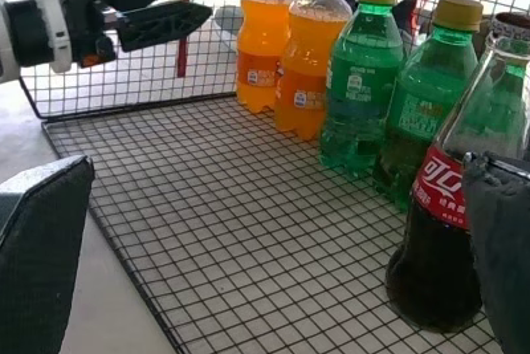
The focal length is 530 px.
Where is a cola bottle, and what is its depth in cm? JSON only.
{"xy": [432, 281], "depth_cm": 30.2}
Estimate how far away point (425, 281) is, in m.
0.30
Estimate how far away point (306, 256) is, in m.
0.36
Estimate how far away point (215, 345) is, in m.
0.28
